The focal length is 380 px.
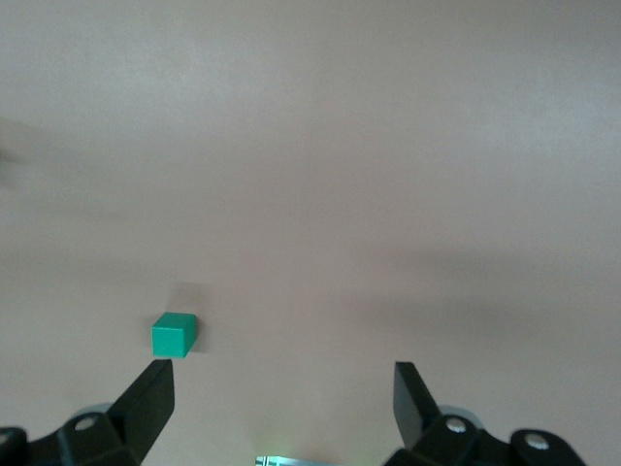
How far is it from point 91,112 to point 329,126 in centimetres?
33.4

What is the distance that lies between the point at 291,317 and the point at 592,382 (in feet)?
1.644

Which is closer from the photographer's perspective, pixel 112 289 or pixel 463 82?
pixel 463 82

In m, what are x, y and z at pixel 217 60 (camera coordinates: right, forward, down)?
(-0.129, 0.505, -0.235)

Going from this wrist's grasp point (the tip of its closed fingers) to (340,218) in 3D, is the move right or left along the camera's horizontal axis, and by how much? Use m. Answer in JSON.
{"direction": "right", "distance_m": 0.051}

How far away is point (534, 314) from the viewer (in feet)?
1.906

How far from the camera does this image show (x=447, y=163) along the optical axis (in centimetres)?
53.1

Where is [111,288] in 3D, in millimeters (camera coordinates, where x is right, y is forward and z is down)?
(-316, 584, 85)

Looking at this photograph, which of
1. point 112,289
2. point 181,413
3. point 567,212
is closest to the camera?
point 567,212

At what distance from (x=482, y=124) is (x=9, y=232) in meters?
0.715

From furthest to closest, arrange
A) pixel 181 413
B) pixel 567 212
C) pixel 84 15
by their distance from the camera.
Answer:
pixel 181 413
pixel 567 212
pixel 84 15

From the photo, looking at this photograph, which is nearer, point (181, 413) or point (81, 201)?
point (81, 201)

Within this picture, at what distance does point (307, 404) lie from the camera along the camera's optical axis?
0.626 m

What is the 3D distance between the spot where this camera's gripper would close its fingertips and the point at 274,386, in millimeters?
497

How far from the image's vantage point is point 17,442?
9.8cm

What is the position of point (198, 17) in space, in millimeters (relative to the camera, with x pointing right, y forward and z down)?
(-152, 493, -287)

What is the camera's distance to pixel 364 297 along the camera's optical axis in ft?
1.901

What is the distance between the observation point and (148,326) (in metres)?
0.598

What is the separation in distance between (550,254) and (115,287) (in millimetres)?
667

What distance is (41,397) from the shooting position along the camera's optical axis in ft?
2.072

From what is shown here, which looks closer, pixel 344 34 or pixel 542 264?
pixel 344 34

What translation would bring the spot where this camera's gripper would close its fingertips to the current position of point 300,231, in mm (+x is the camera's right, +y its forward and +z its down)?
(-8, 393, -64)

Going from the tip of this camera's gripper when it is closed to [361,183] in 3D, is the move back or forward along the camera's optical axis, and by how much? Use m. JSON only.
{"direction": "forward", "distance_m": 0.376}

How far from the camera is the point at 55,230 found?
0.563 m

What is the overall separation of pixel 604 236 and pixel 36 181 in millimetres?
843

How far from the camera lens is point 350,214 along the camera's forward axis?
21.64 inches

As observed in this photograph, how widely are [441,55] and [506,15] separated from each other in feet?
0.312
